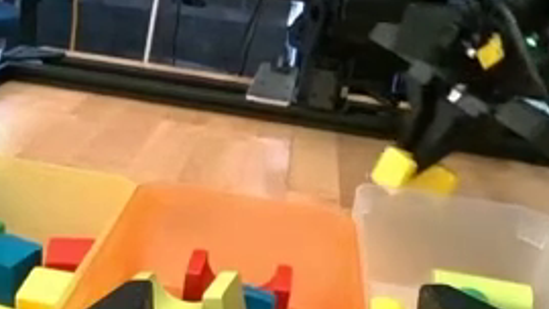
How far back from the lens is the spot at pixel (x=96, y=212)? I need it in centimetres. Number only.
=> 39.1
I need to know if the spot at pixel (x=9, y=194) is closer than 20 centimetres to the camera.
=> No.
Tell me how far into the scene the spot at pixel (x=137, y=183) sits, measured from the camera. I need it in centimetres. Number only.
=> 38.1
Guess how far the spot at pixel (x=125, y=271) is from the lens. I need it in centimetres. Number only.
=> 36.1
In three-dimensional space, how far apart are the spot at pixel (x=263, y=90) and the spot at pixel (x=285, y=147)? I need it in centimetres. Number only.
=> 12.7
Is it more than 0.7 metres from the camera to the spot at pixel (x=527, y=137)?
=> No.
